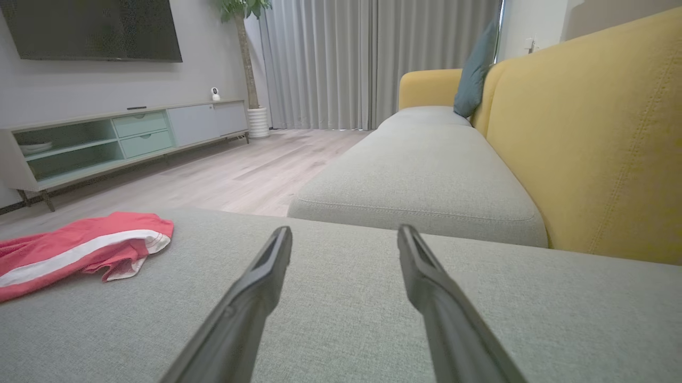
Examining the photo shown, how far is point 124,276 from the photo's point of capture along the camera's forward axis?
307mm

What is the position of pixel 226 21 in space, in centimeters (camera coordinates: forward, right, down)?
(298.1, -132.5, -222.5)

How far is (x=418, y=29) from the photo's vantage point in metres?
3.06

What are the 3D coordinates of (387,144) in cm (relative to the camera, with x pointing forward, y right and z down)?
(91.8, 16.2, -23.8)

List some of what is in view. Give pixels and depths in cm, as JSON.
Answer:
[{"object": "TV stand", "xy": [107, 138], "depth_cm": 183.0}, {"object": "garment", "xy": [69, 250], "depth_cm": 33.2}]

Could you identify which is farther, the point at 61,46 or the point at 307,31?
the point at 307,31

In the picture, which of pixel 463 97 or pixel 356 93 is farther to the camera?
pixel 356 93

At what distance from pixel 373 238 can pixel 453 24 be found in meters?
3.58

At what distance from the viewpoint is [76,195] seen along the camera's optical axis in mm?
1782

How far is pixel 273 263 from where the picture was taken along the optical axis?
8.7cm

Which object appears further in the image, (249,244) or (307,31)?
(307,31)

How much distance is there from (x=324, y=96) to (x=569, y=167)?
12.047 feet

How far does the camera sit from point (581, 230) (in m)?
0.43

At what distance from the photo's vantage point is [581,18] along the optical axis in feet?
3.59

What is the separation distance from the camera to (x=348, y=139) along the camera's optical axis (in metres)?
3.05

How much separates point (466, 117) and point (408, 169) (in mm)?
1309

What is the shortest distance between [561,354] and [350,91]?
3.82 metres

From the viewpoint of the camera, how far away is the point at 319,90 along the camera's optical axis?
3.71 meters
